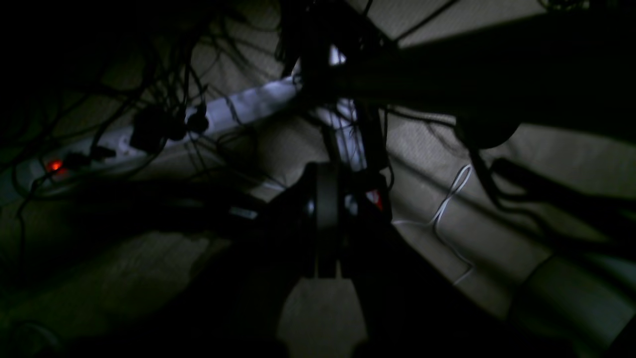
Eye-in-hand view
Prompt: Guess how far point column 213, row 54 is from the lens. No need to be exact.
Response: 34 cm

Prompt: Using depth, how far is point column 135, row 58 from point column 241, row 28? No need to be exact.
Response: 14 cm

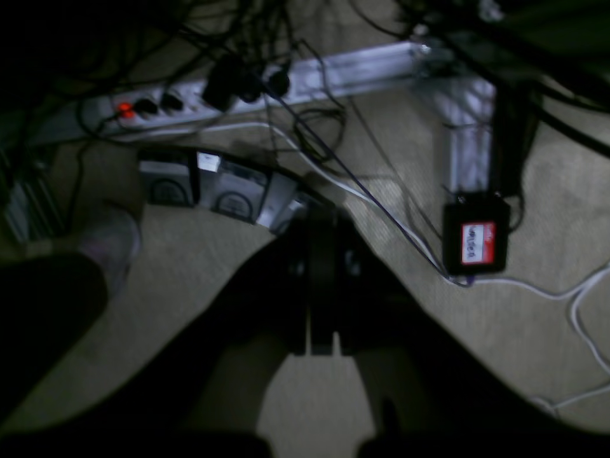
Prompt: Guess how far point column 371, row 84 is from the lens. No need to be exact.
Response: 54 cm

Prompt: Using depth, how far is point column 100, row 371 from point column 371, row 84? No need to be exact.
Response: 95 cm

